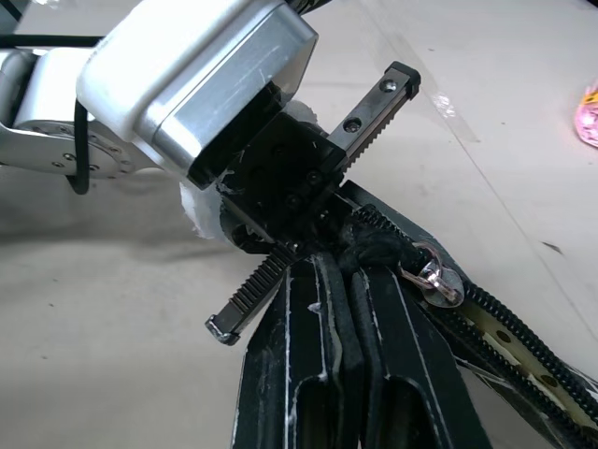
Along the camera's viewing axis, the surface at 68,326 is 190mm out.
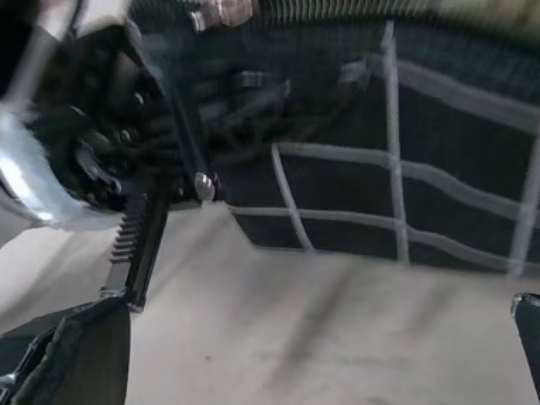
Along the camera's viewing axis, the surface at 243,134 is 175mm out.
